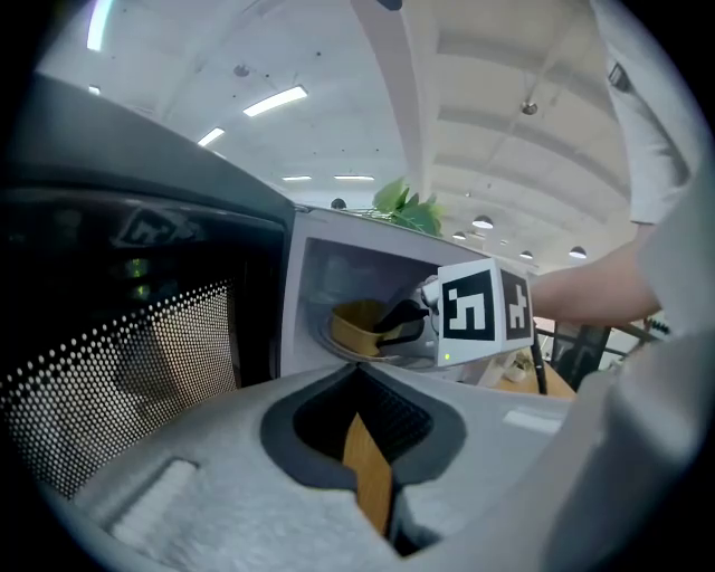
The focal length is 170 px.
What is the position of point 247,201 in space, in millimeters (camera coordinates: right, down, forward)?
(-59, -43, 77)

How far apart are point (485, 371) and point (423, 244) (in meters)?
0.256

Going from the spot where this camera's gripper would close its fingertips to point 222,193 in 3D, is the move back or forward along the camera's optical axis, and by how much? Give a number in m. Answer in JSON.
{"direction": "back", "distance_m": 0.052}

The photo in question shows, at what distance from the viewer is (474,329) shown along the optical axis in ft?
0.369

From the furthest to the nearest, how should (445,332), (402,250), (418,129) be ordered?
(418,129), (402,250), (445,332)

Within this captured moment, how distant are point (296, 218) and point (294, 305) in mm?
95

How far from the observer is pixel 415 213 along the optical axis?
27.4 centimetres

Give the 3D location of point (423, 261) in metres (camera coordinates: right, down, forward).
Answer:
(0.085, -0.025, 0.205)

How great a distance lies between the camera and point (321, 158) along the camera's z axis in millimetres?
4132

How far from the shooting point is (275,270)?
14.2cm

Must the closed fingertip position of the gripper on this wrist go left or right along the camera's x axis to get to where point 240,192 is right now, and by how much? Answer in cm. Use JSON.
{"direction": "left", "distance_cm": 6.6}

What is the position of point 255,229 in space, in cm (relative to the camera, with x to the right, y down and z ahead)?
(-6.4, -3.3, 9.5)

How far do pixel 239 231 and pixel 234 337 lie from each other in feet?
0.271

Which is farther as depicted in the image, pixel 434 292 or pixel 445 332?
pixel 434 292

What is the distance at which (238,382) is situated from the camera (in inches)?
4.66

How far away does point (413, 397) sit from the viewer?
6.2cm

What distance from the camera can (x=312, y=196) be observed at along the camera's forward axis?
206.38 inches

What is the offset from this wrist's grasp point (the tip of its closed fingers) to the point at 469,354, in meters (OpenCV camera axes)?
(0.079, 0.003, 0.001)

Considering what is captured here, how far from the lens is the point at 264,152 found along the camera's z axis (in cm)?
373.9

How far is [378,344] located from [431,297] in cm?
12.3

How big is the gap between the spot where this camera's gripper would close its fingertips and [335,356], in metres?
0.158

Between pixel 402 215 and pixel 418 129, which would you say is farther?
pixel 418 129

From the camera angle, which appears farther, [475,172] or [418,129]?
[475,172]

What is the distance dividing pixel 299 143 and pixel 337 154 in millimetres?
1043

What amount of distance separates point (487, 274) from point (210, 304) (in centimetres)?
18.9

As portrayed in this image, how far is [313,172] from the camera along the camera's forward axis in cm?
462.6

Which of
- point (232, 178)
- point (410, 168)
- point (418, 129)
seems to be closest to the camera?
point (232, 178)
